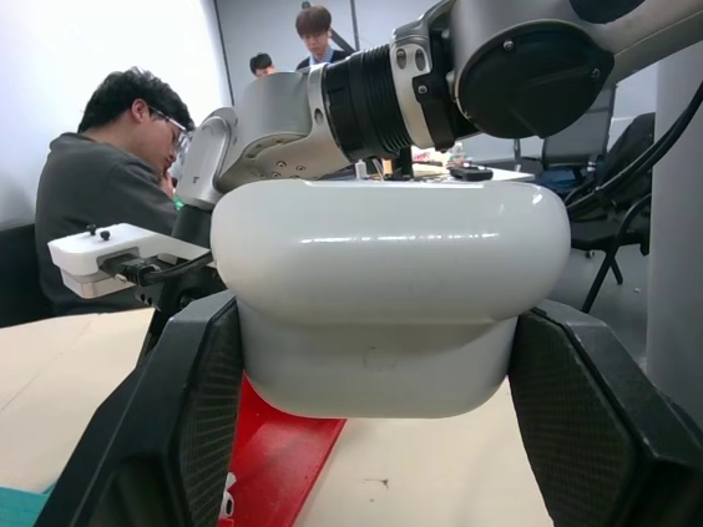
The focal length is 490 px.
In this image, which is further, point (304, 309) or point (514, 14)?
point (514, 14)

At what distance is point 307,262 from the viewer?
73mm

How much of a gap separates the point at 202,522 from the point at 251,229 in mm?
43

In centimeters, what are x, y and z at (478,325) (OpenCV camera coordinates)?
(2.1, 1.0, 8.3)

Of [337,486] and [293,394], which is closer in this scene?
[293,394]

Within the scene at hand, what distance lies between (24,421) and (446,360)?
0.428 m

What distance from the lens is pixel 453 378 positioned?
8.7 centimetres

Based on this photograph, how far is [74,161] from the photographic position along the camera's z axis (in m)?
0.922

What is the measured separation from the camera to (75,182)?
91.5cm

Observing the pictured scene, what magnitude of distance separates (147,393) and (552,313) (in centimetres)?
6.4

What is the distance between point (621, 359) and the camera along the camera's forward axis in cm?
6.9

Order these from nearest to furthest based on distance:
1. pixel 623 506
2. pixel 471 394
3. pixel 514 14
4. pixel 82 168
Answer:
pixel 623 506 < pixel 471 394 < pixel 514 14 < pixel 82 168

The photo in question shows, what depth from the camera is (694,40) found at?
0.758 feet

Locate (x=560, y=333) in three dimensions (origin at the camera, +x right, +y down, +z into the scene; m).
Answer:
(0.032, 0.011, 0.076)

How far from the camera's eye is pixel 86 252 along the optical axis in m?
0.237

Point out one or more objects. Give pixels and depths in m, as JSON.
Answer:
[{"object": "case", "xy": [389, 293], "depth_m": 0.074}]

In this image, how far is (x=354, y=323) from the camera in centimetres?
8.0

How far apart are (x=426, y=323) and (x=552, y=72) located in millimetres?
190
